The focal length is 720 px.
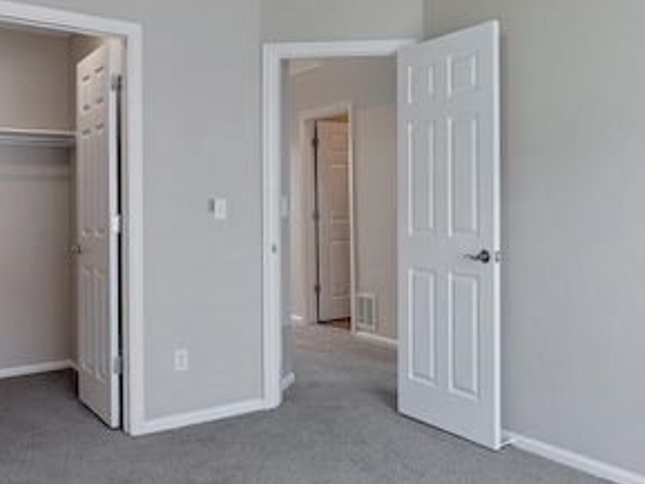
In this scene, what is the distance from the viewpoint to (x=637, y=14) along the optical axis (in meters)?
2.69

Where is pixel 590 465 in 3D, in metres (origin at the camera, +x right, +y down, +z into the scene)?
(1.14, 0.94, 2.99)

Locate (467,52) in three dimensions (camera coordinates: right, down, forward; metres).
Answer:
(0.68, -0.89, 3.29)

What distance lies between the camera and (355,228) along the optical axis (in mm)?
6236

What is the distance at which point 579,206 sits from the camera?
117 inches

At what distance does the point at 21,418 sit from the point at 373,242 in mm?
2902

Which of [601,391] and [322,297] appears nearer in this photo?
[601,391]

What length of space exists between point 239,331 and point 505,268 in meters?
1.50

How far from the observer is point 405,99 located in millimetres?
3721

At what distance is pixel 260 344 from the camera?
13.4 feet

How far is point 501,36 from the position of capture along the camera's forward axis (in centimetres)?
333

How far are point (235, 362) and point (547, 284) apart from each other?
1.76m

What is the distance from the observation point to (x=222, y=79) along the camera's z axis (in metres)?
3.89

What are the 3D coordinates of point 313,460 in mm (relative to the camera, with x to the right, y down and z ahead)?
(-23, 963, 3296)

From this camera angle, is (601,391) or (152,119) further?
(152,119)

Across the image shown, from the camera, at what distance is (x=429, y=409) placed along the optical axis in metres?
3.68

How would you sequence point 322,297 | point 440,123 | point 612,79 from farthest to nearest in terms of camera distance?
point 322,297, point 440,123, point 612,79

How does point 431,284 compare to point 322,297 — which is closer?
point 431,284

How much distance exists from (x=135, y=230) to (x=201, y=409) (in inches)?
39.2

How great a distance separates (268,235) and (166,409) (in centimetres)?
102

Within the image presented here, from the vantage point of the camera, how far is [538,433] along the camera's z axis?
324 cm

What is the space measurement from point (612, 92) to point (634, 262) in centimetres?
70

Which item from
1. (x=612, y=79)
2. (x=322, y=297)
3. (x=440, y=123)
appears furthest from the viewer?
(x=322, y=297)
